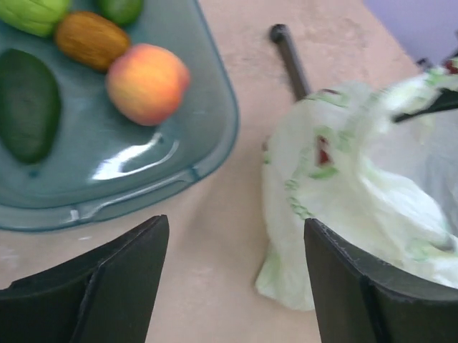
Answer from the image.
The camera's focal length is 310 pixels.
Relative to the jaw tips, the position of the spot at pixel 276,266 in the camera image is lower.
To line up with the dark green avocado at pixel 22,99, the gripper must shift left.
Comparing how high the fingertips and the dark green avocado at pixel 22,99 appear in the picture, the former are lower.
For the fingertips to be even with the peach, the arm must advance 18.0 cm.
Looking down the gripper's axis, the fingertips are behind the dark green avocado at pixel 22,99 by 12.8 cm.
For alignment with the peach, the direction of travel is left.
